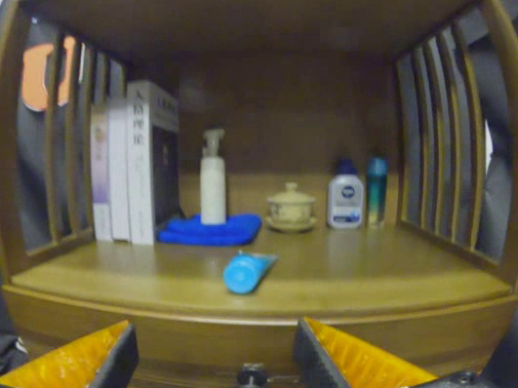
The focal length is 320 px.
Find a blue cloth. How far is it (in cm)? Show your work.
Position in the image: (186, 231)
Edge pixels: (161, 231), (258, 229)
Size in pixels = √((258 - 161)² + (231 - 229)²) = 97 px
Real size ≈ 14.5 cm
Depth = focal length · real size / size in pixels = 320 · 14.5 / 97 = 47.8 cm
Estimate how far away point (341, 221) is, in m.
0.506
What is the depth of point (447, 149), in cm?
36.2
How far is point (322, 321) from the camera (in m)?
0.225
